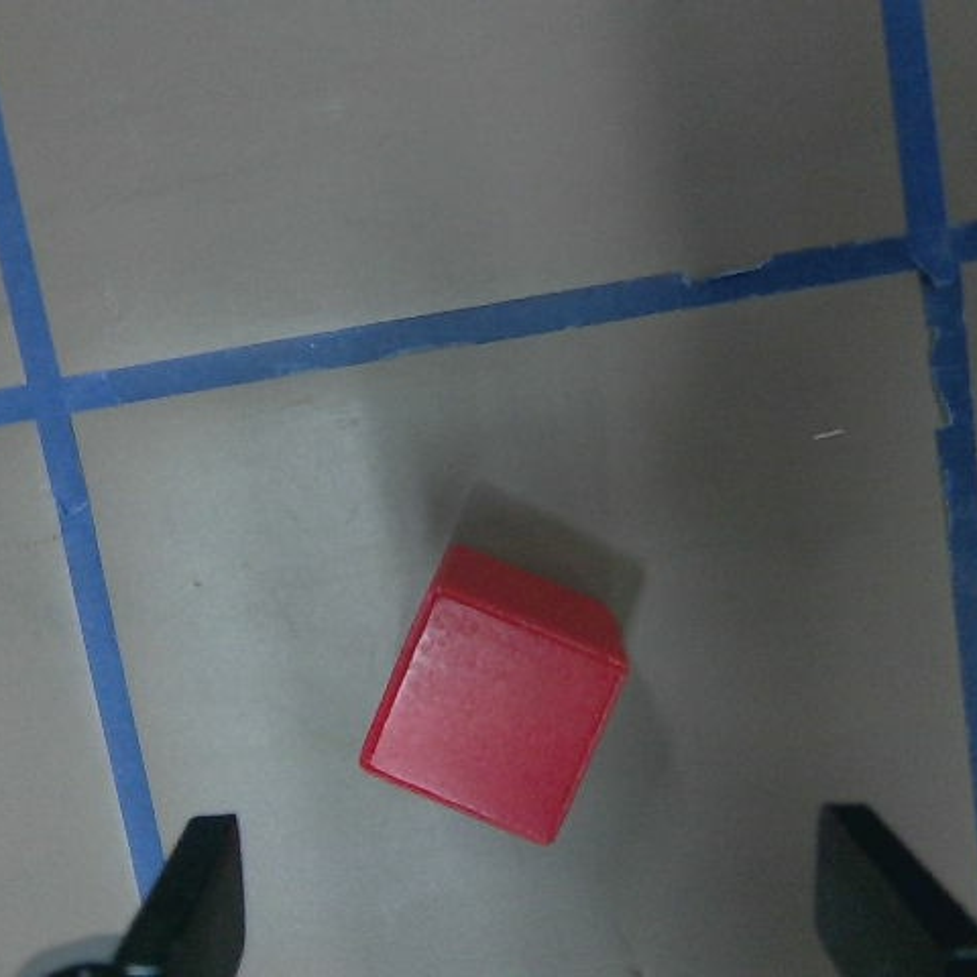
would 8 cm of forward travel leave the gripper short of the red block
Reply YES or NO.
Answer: NO
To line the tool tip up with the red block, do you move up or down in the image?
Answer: Up
